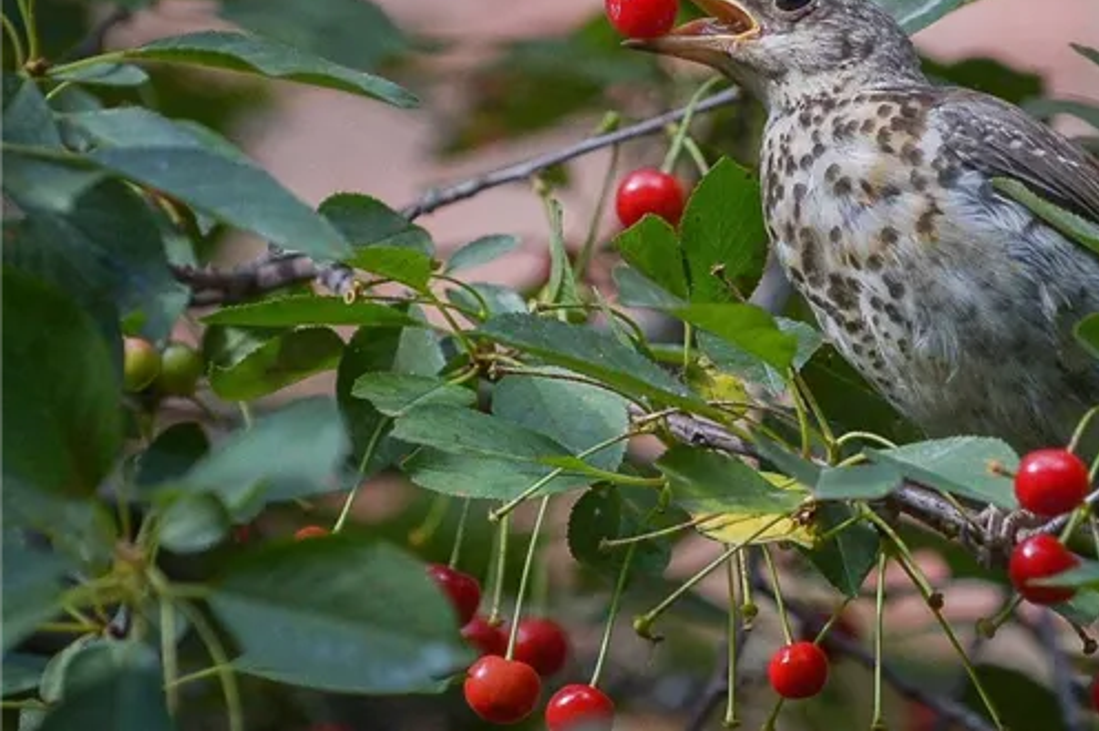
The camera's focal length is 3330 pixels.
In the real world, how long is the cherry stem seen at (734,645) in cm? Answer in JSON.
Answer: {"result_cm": 3.3}
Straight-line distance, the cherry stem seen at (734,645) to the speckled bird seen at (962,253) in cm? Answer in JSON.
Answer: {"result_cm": 14.4}
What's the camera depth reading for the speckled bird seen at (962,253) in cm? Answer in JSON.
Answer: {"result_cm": 82.7}
